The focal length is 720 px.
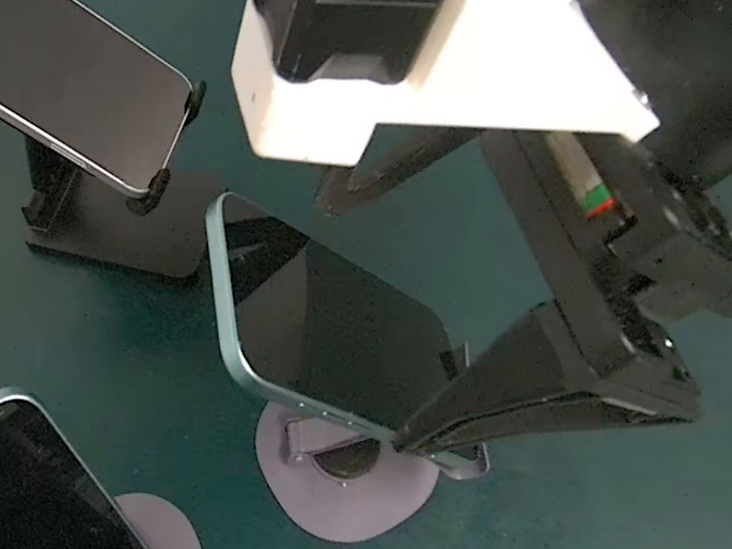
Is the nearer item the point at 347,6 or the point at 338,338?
the point at 347,6

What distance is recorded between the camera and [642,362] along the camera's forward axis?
18.5 centimetres

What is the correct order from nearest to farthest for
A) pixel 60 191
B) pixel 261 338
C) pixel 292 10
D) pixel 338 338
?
1. pixel 292 10
2. pixel 261 338
3. pixel 338 338
4. pixel 60 191

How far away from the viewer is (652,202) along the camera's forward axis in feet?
0.598

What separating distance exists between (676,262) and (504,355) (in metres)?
0.041

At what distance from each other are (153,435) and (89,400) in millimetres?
42

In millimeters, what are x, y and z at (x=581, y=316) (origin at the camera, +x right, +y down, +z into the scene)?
(46, 10, 183)

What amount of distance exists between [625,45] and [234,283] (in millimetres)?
118

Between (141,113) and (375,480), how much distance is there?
0.662 ft

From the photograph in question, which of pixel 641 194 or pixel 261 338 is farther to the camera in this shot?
pixel 261 338

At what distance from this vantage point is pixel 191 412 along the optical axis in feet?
1.188

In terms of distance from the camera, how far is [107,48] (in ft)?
1.133

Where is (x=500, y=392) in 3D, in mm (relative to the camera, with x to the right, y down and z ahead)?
(32, 29, 198)

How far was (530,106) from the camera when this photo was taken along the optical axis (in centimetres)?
17.7

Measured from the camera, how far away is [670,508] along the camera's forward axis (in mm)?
352

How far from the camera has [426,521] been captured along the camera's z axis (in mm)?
342

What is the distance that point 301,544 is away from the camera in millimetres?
332
